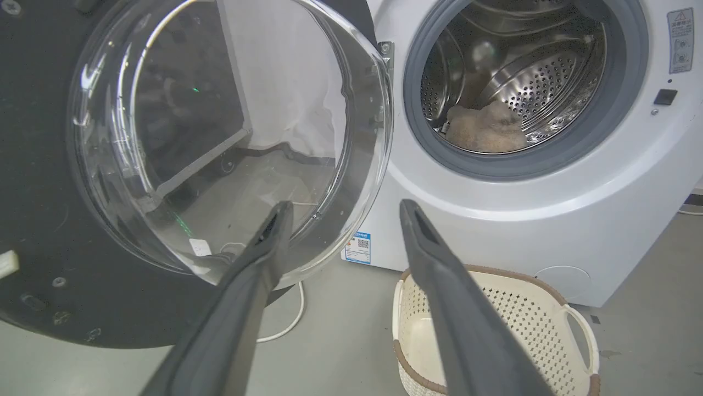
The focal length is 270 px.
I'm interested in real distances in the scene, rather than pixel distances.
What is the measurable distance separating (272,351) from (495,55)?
0.914 m

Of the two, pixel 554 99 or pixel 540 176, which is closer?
pixel 540 176

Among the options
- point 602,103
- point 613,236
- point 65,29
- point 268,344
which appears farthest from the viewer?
point 268,344

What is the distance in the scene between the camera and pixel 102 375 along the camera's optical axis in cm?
53.6

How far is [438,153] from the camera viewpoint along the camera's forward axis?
19.99 inches

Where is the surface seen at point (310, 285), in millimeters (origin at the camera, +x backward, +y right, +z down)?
(-704, -109, 247)

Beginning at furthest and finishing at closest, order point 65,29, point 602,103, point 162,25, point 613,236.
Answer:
point 613,236, point 602,103, point 162,25, point 65,29

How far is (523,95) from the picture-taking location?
706 mm

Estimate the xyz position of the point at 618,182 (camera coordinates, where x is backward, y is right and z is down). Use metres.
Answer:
(-0.431, 0.448, -0.017)

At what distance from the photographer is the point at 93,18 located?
0.156m

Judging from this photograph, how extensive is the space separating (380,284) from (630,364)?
1.762ft

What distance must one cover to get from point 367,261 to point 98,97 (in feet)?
2.061

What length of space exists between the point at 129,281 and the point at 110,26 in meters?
0.193

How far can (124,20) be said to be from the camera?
0.167 meters

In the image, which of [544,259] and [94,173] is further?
[544,259]

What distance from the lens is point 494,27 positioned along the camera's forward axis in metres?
0.667

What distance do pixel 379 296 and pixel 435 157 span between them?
1.218 feet

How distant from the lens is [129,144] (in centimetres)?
18.0

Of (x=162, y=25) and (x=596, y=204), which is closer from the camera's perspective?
(x=162, y=25)

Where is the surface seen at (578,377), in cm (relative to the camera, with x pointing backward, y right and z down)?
(-38.5, 34.5, 28.2)

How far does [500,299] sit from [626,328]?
1.026 feet

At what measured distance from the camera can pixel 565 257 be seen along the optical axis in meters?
0.528

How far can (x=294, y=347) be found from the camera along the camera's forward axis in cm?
57.7
